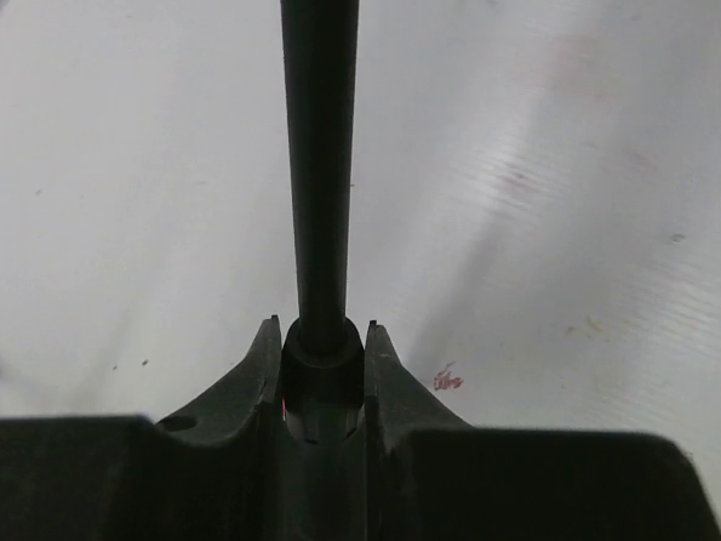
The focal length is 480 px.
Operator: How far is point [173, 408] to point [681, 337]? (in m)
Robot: Approximately 0.289m.
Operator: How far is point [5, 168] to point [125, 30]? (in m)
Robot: Approximately 0.144m.
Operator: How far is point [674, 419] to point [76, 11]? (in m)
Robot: Approximately 0.495m.
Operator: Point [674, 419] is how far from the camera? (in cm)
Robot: It's 23.0cm away.
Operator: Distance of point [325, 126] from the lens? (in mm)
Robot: I'd estimate 82mm.
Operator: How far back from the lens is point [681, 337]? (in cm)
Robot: Close to 23.5cm.
